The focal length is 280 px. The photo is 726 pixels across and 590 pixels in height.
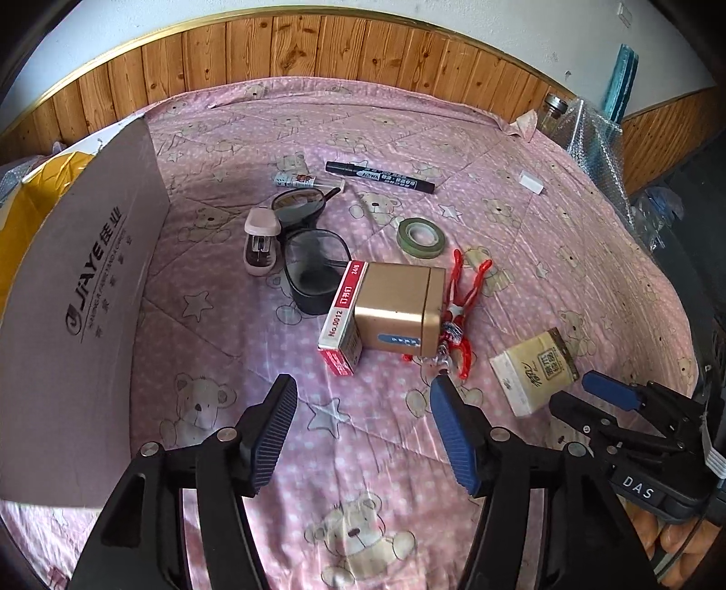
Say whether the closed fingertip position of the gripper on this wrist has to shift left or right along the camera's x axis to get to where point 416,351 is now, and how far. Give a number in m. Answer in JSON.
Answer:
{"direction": "right", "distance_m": 0.035}

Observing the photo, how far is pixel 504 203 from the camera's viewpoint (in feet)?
1.109

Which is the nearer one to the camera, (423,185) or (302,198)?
(302,198)

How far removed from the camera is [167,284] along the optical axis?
0.195 meters

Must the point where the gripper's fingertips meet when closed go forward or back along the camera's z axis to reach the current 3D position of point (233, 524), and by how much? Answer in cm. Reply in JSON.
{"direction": "back", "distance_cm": 8.8}

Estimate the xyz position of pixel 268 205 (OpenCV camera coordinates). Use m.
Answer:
(-0.096, -0.105, 0.260)

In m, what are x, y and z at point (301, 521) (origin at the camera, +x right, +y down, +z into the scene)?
(-0.036, 0.125, 0.125)

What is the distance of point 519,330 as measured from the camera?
8.84 inches

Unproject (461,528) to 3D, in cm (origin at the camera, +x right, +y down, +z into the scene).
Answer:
(6.4, 14.3, 13.0)

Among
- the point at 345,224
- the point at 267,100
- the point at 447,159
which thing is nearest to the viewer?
the point at 345,224

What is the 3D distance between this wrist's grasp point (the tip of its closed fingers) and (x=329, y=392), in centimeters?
5.3

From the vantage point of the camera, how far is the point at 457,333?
0.197 metres

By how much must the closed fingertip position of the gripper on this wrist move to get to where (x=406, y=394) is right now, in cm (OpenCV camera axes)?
(3.0, 2.4, 5.0)

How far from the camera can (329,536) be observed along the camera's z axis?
122mm

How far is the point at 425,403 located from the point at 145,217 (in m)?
0.282

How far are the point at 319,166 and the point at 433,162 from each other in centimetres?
17.1

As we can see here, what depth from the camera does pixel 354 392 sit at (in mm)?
176

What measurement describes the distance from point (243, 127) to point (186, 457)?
47.0cm

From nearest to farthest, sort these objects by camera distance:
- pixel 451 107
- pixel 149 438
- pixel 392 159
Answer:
pixel 149 438 < pixel 392 159 < pixel 451 107

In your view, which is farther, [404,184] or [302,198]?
[404,184]

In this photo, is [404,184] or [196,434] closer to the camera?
[196,434]

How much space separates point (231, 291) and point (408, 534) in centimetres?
21.3

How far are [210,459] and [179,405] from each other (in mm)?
122

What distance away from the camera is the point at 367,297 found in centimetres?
16.9

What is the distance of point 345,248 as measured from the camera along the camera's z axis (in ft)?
0.710

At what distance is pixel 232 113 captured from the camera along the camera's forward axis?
1.242 feet

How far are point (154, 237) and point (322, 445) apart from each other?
238 mm
